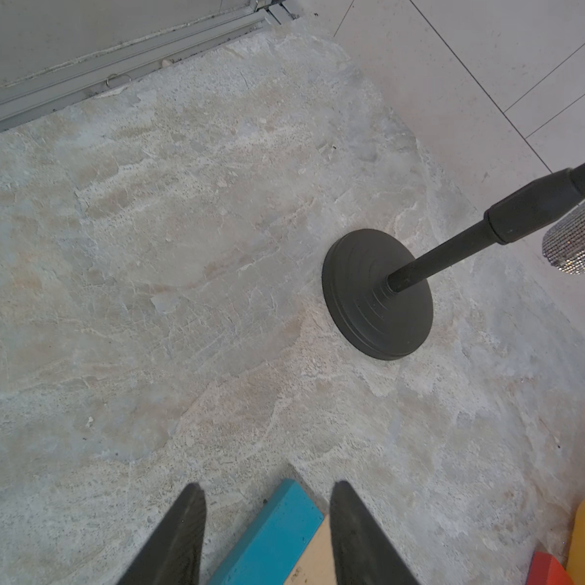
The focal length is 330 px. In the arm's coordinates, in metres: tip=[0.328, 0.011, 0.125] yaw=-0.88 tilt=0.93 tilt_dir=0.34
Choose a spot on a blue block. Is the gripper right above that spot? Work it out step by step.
Blue block: at (261, 559)
Where the gripper would land: (187, 469)
Error right in the image ≈ 0.042 m
Error up in the image ≈ -0.042 m
Image right, in the arm's axes = (cos(yaw), sin(yaw)) = (cos(-0.88), sin(-0.88)) = (0.637, -0.771)
Image up, in the arm's axes = (-sin(yaw), cos(yaw)) = (0.771, 0.637)
Move = error right * image right + error up * image up = 0.042 * (0.637, -0.771) + (-0.042) * (0.771, 0.637) = (-0.006, -0.059) m
Goal = tip + move = (0.328, 0.011) + (-0.006, -0.059) = (0.322, -0.048) m
Distance to move = sqrt((-0.006)^2 + (-0.059)^2) = 0.059 m
Lined up (within 0.02 m)? 0.059 >= 0.02, so no
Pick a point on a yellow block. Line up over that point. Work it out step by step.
Yellow block: at (317, 553)
Where the gripper would land: (187, 469)
Error right in the image ≈ 0.077 m
Error up in the image ≈ -0.043 m
Image right, in the arm's axes = (cos(yaw), sin(yaw)) = (cos(-0.88), sin(-0.88)) = (0.637, -0.771)
Image up, in the arm's axes = (-sin(yaw), cos(yaw)) = (0.771, 0.637)
Move = error right * image right + error up * image up = 0.077 * (0.637, -0.771) + (-0.043) * (0.771, 0.637) = (0.016, -0.087) m
Goal = tip + move = (0.328, 0.011) + (0.016, -0.087) = (0.344, -0.076) m
Distance to move = sqrt(0.016^2 + (-0.087)^2) = 0.088 m
Lined up to begin with (within 0.02 m)? 0.088 >= 0.02, so no
